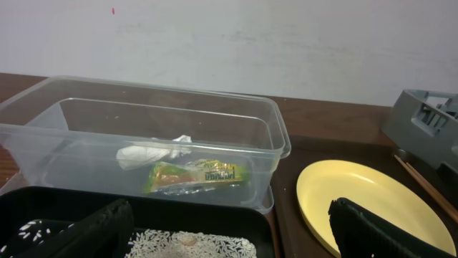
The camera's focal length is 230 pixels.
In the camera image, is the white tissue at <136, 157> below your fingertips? No
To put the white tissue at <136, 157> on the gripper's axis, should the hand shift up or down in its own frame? Down
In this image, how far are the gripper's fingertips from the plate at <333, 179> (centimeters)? Roughly 31.1 cm
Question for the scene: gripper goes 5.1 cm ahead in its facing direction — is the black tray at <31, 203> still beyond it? Yes
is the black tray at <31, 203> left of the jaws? Yes
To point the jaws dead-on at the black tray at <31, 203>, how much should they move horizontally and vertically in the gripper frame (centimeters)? Left 20.7 cm and down 10.2 cm
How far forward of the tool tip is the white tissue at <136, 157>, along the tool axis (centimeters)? Roughly 13.9 cm
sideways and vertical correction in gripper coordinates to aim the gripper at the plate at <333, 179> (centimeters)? Right 15.9 cm and down 15.6 cm
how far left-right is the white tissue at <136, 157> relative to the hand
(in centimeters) Left 10.1 cm
